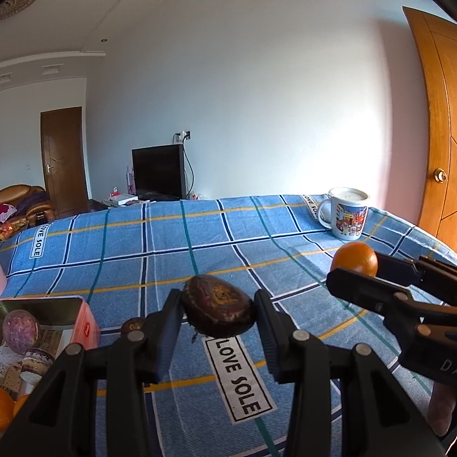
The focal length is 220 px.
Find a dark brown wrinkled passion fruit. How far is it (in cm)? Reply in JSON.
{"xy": [217, 304], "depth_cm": 10.3}
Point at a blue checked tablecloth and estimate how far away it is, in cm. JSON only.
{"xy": [161, 260], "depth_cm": 33.8}
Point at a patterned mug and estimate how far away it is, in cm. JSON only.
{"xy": [347, 213], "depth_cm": 38.0}
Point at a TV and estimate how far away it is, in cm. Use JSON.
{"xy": [158, 172], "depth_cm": 175.6}
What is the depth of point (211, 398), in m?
0.138
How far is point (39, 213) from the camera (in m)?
2.263
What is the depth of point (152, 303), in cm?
24.6
